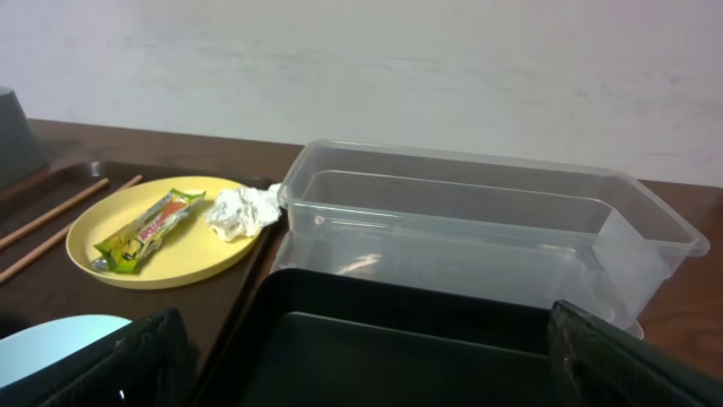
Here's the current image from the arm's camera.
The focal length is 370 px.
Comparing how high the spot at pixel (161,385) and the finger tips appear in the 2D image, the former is lower.
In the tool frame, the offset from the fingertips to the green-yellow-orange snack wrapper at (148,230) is 20.8 cm left, 10.3 cm down and 24.2 cm forward.
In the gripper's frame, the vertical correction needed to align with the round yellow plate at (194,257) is 12.4 cm down.
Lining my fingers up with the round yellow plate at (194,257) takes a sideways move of 15.9 cm left.
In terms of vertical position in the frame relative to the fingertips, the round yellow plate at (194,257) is further up.
